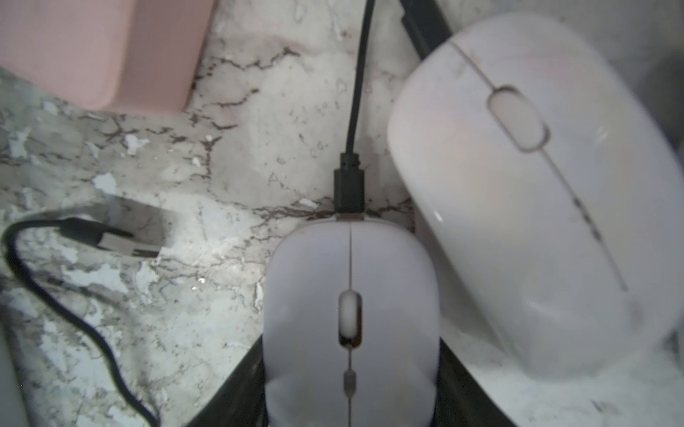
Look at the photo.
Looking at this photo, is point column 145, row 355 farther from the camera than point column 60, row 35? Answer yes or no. yes
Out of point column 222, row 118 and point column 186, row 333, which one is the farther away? point column 186, row 333
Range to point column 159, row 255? 9.3 cm
